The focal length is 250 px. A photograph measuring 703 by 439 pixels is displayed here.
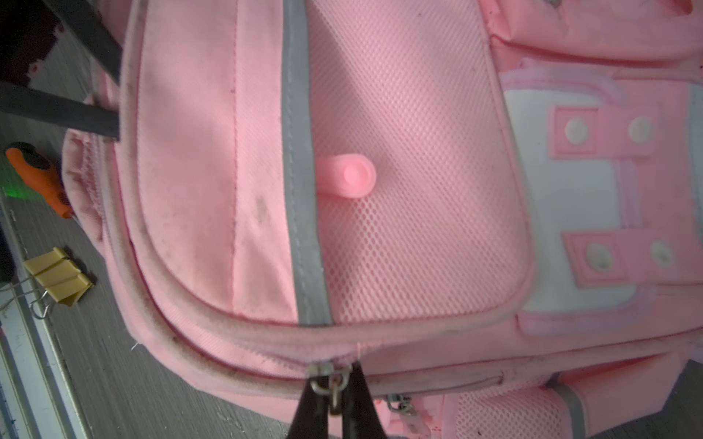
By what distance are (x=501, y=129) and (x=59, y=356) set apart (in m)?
0.394

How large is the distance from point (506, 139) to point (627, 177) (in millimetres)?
67

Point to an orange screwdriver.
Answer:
(36, 175)

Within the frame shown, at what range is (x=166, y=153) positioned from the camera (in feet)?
0.255

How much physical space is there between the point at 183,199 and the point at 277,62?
0.050m

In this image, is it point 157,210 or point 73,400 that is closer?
point 157,210

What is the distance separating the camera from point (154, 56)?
83 mm

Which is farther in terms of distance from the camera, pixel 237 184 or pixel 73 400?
pixel 73 400

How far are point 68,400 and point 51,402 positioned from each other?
17mm

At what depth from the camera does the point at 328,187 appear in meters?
0.074

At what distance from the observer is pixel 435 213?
0.082 meters

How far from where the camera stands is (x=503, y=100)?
0.112 m

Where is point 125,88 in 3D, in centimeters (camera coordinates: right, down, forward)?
(-7.0, -4.0, 8.0)

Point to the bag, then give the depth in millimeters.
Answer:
[380,190], 78 millimeters

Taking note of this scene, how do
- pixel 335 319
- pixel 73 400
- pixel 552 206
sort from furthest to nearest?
pixel 73 400
pixel 552 206
pixel 335 319

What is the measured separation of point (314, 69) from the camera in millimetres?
82

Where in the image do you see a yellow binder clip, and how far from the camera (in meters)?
(59, 276), 0.231 meters

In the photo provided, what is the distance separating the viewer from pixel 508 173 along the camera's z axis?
10.1 centimetres

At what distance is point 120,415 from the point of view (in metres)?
0.227

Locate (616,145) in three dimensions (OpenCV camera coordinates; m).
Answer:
(0.134, -0.034, 0.118)
